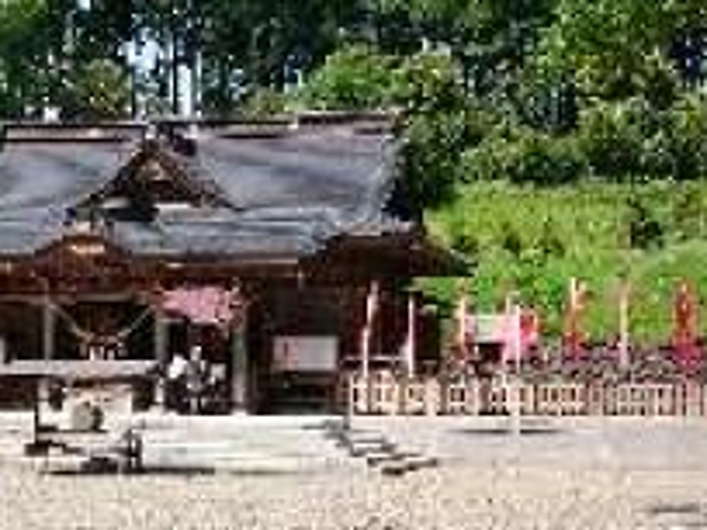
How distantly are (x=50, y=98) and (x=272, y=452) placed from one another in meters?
48.6

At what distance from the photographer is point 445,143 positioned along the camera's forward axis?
6620 centimetres

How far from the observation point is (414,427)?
2837 centimetres

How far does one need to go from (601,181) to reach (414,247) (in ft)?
87.9

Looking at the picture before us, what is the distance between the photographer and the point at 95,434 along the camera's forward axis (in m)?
28.8

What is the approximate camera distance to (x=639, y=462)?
84.5 ft

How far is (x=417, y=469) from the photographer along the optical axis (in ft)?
83.8

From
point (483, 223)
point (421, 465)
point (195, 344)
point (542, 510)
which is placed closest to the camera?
point (542, 510)

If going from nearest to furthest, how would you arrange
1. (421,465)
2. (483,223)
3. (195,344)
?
(421,465) < (195,344) < (483,223)

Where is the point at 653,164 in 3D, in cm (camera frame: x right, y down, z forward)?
(1034, -348, 6171)

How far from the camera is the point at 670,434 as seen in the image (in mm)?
26203

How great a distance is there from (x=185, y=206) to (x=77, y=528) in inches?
841

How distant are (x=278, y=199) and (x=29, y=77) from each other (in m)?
35.5

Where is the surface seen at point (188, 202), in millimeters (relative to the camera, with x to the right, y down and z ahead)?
(-3629, -1374, 39013)

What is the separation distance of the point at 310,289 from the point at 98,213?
488cm

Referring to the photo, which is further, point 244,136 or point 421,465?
point 244,136

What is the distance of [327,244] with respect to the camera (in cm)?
3494

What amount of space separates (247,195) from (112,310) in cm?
415

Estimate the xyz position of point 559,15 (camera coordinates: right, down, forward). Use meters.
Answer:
(2.25, -2.73, 19.49)

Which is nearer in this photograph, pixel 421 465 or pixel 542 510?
pixel 542 510

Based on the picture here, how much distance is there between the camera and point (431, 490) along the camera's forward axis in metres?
22.2

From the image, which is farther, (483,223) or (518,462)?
(483,223)

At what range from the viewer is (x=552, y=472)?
81.3 feet
